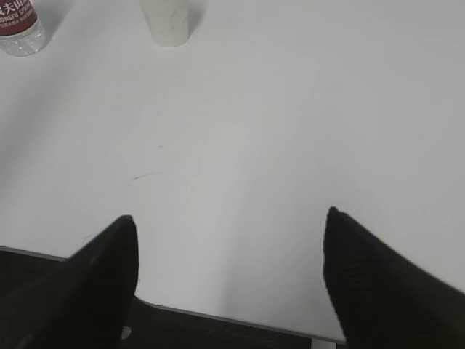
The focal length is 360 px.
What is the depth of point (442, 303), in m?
0.07
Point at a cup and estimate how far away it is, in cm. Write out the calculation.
Location: (167, 22)
Endpoints: (147, 23), (188, 23)
Span in pixels = 188 - 147 = 41 px
Physical span ≈ 5.5 cm
Distance from the camera = focal length · physical span / span in pixels = 360 · 5.5 / 41 = 48.3 cm
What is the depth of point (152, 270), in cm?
32.7
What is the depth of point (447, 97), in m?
0.44
